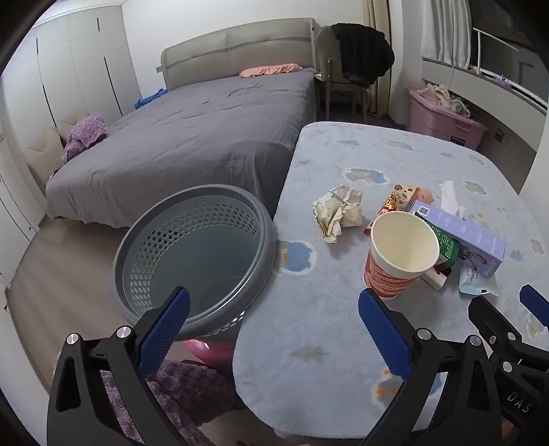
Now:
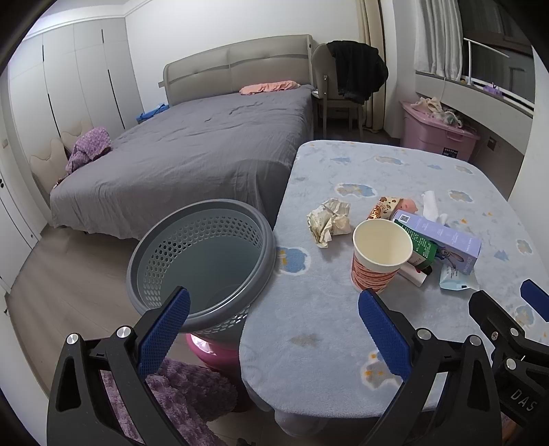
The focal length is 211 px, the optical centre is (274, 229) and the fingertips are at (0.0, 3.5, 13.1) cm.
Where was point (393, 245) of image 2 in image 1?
[416, 246]
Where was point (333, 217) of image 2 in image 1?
[342, 207]
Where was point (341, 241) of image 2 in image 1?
[352, 234]
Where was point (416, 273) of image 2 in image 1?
[435, 275]
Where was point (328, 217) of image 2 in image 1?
[337, 206]
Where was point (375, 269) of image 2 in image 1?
[396, 275]
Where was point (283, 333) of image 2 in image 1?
[283, 347]
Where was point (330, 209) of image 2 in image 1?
[340, 197]
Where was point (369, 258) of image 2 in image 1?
[390, 262]
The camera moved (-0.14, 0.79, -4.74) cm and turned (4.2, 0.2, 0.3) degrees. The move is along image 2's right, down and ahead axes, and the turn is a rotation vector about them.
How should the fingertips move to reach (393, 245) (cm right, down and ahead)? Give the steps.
Same point in image 1: (416, 246)
Lens distortion: too large to triangulate
Estimated depth ≈ 22.6 cm
Right of the camera ≈ 14.3 cm
Down from the camera ≈ 2.0 cm
From the fingertips = (right, down, depth) - fingertips = (14.3, 2.0, 22.6) - (0.0, 3.5, 13.1) = (14.3, -1.5, 9.5) cm
Would the fingertips close on that exact spot? no
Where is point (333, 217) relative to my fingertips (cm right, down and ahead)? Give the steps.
Same point in image 1: (342, 207)
Lens distortion: small
With the camera's turn undone = (342, 207) rotated by (-4.2, -0.2, -0.3) degrees = (341, 222)
Parallax in x = 341 - 333 = 8 px, too small to triangulate
Estimated depth ≈ 31.5 cm
Right of the camera = (x - centre x) * depth / focal length = (333 - 274) * 31.5 / 211 = 8.8 cm
Down from the camera = (y - centre y) * depth / focal length = (217 - 229) * 31.5 / 211 = -1.8 cm
From the fingertips = (right, down, depth) - fingertips = (8.8, -1.8, 31.5) - (0.0, 3.5, 13.1) = (8.8, -5.3, 18.4) cm
Would the fingertips close on that exact spot? no
